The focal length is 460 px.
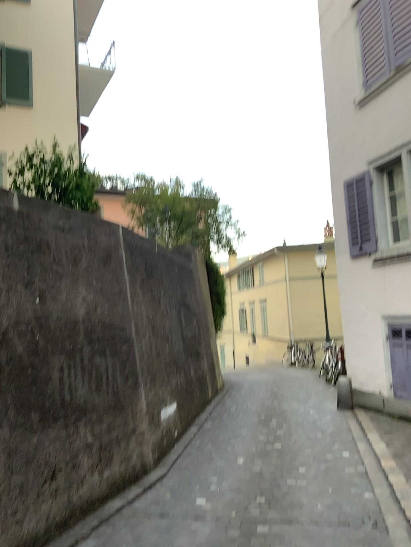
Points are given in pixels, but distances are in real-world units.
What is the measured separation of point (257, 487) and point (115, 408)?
61.4 inches

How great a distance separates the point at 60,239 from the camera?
4.11 m

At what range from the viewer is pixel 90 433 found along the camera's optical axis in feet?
13.2

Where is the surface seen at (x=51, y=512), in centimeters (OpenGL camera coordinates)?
(-115, -179, -338)

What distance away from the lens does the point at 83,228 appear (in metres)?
4.45

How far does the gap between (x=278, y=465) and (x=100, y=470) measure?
1889mm

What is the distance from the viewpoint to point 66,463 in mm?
3650

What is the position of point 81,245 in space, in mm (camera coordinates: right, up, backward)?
(-1208, 254, -4406)

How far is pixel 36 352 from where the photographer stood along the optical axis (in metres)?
3.55

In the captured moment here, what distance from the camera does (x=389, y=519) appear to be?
11.8 feet

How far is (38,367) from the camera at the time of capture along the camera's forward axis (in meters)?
3.54

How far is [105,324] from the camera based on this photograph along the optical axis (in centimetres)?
460

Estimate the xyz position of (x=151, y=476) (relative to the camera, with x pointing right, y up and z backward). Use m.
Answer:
(-0.56, -2.13, -4.74)

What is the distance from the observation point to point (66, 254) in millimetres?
4172
